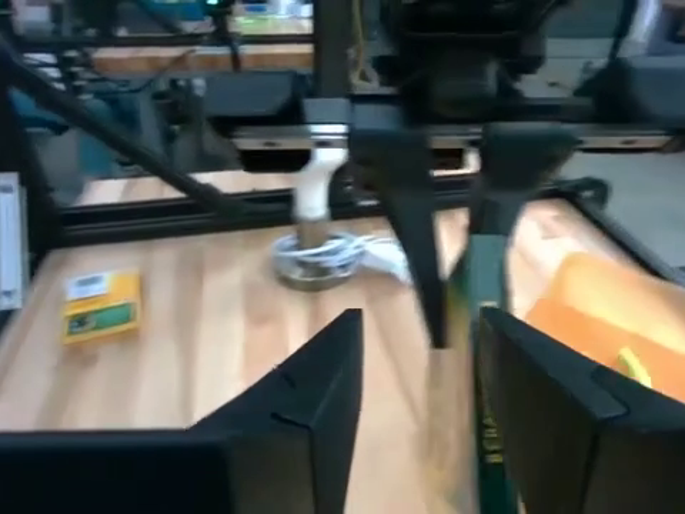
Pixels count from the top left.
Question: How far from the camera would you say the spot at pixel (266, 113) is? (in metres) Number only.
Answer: 0.167

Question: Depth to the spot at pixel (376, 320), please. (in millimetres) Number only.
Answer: 500

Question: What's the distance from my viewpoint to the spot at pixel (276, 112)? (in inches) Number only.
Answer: 6.6

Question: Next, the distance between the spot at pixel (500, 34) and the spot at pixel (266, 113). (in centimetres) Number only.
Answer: 8.5

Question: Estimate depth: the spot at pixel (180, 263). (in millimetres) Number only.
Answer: 586

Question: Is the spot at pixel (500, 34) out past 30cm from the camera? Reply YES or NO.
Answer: NO

